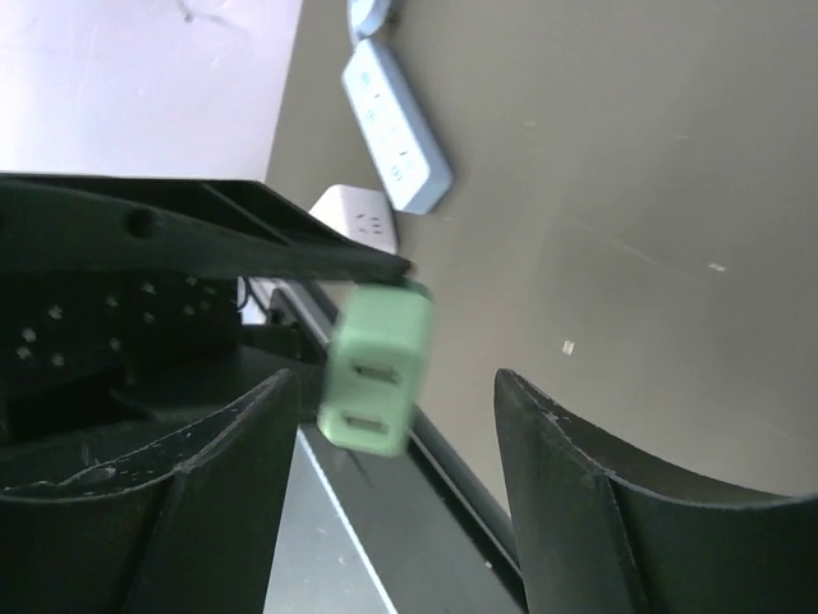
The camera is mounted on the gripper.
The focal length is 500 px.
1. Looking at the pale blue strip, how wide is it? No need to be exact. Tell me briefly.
About 5cm, judging by the image.
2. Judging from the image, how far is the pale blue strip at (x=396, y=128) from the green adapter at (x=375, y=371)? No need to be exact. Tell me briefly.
Looks like 29cm.
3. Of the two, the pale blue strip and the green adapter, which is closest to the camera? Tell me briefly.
The green adapter is in front.
